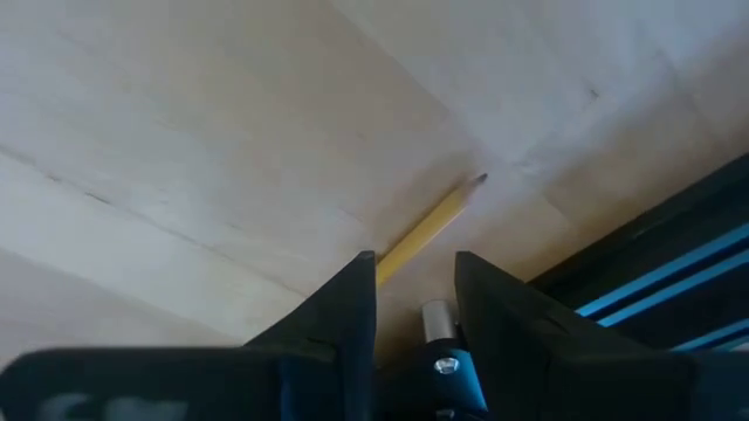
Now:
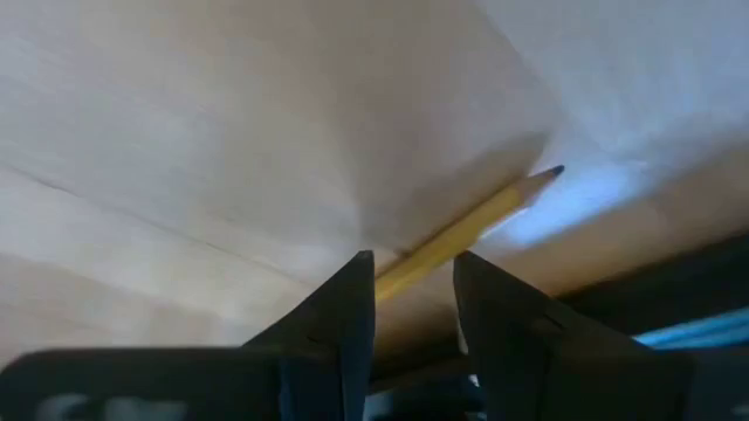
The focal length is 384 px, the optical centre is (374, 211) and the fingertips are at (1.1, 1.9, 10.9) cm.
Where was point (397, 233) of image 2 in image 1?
[372, 237]
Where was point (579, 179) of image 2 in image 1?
[493, 184]
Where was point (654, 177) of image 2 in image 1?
[543, 180]
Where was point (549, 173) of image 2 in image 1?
[479, 179]
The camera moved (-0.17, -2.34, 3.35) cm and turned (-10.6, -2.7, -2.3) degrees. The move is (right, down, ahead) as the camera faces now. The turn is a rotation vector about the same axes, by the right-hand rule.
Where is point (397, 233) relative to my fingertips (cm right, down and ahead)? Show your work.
In image 1: (372, 237)
Lens distortion: small
With the camera's turn undone = (372, 237) rotated by (10.6, 2.7, 2.3) degrees = (391, 166)
Parallax in y = 166 - 233 = -67 px
Pixels from centre = 166 - 211 = -45 px
Depth = (focal length * move down - pixels from centre * move ahead) / parallax = (384 * (-2.34) - (-45) * 3.35) / (-67) = (-898.56 - (-150.75)) / (-67) = -747.81 / (-67) = 11.2 cm
Right of the camera = (x - centre x) * depth / focal length = (397 - 374) * 11.2 / 384 = 0.7 cm
Down from the camera = (y - centre y) * depth / focal length = (233 - 211) * 11.2 / 384 = 0.6 cm
From the fingertips = (right, down, depth) - fingertips = (0.7, 0.6, 11.2) - (1.1, 1.9, 10.9) = (-0.4, -1.3, 0.3) cm
Would closing now pinch that exact spot? maybe
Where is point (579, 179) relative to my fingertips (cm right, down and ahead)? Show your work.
In image 1: (493, 184)
Lens distortion: small
With the camera's turn undone = (493, 184) rotated by (10.6, 2.7, 2.3) degrees = (520, 115)
Parallax in y = 115 - 179 = -64 px
Pixels from centre = 115 - 211 = -96 px
Depth = (focal length * move down - pixels from centre * move ahead) / parallax = (384 * (-2.34) - (-96) * 3.35) / (-64) = (-898.56 - (-321.6)) / (-64) = -576.96 / (-64) = 9.0 cm
Right of the camera = (x - centre x) * depth / focal length = (579 - 374) * 9.0 / 384 = 4.8 cm
Down from the camera = (y - centre y) * depth / focal length = (179 - 211) * 9.0 / 384 = -0.8 cm
From the fingertips = (right, down, depth) - fingertips = (4.8, -0.8, 9.0) - (1.1, 1.9, 10.9) = (3.7, -2.7, -1.9) cm
Would closing now pinch that exact spot? no
